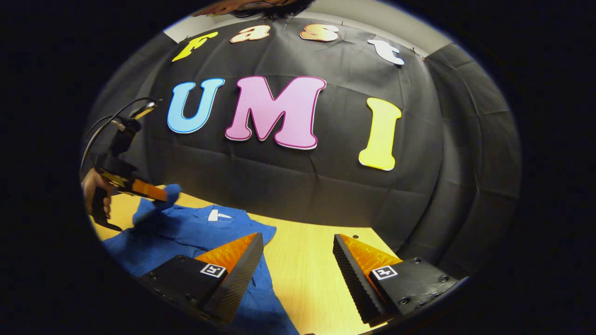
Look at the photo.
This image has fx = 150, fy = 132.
The surface at (308, 59) to the surface at (301, 76), how far, in millimetres? -> 114 millimeters
The surface at (226, 229) is how far from the camera, in millimetres? -> 369 millimeters
Need the farther of the surface at (301, 76) and the surface at (375, 231) from the camera. -> The surface at (375, 231)
how much behind the surface at (299, 280) is the surface at (251, 167)
Use millimetres. -> 277 millimeters
Say the depth of the surface at (311, 189). Use millimetres. -> 518 millimeters
So how far away from us is the surface at (308, 59) in this picture, in millimetres? -> 429 millimeters
